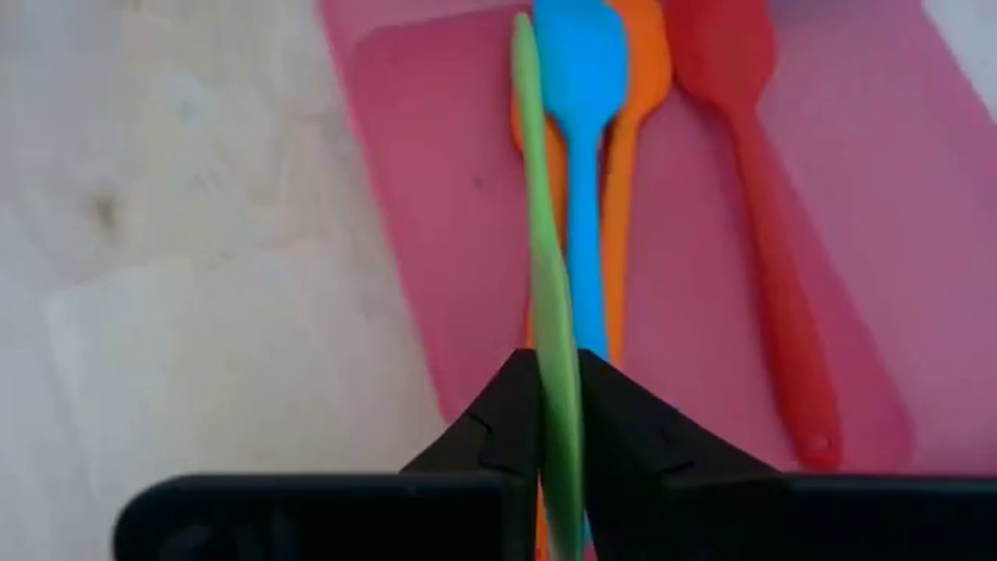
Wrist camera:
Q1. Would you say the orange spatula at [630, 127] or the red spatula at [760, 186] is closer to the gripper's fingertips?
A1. orange spatula

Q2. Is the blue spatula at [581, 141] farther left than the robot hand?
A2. no

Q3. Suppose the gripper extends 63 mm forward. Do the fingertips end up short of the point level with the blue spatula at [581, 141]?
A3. yes

